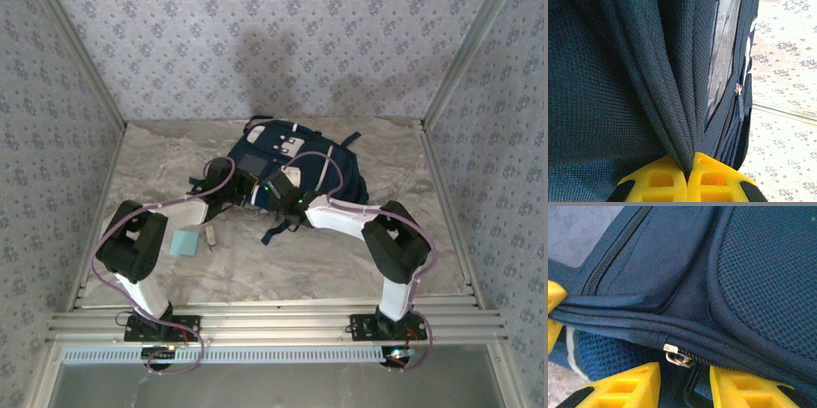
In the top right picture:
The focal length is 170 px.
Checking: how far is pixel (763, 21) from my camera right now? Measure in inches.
15.7

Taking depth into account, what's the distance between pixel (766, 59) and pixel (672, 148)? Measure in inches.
20.7

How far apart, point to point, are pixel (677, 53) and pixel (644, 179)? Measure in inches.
2.0

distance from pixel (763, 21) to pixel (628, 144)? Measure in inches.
17.7

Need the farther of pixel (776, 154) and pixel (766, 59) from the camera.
pixel (776, 154)

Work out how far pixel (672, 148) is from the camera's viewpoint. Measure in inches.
2.7

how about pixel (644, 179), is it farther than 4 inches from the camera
No

